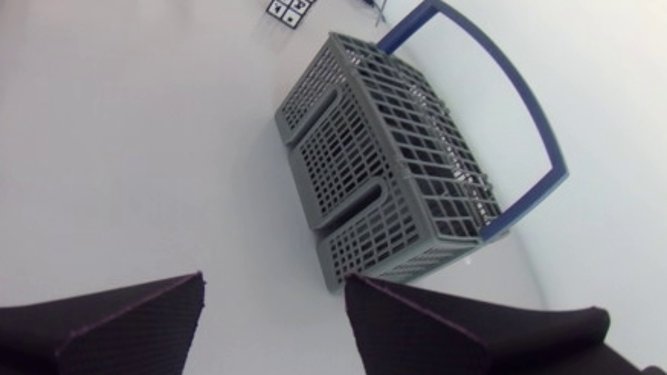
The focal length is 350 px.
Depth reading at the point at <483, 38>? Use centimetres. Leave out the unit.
26.0
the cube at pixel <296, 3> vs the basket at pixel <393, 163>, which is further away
cube
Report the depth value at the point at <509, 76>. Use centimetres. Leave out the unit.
24.1
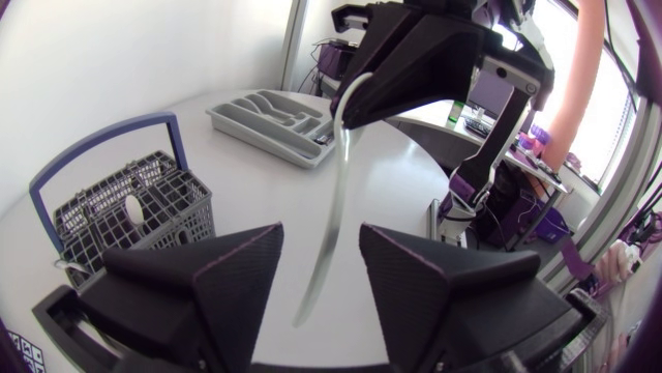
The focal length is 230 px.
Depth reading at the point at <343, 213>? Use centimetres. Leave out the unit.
46.3
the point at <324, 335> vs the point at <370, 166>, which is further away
point at <370, 166>
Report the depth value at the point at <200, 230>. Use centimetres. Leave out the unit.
28.3
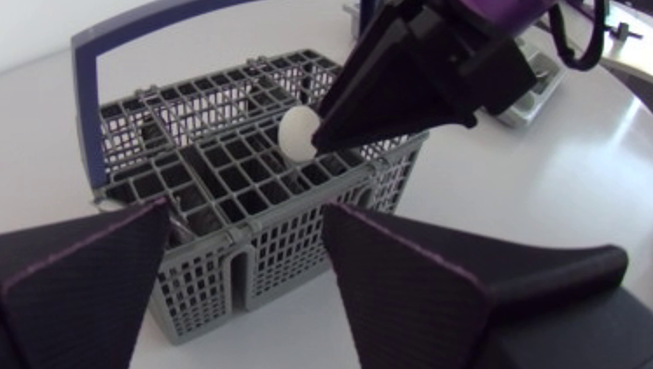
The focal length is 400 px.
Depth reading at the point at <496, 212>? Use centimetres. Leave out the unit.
40.5
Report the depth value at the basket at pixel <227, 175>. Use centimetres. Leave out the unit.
22.9
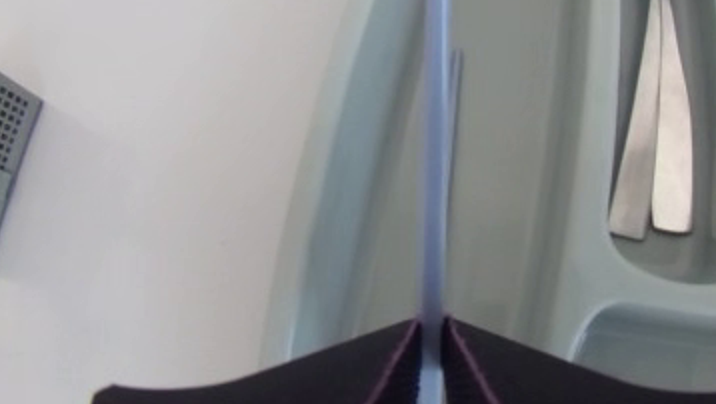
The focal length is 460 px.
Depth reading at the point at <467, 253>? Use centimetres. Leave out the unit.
16.5
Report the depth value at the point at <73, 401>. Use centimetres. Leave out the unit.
20.6
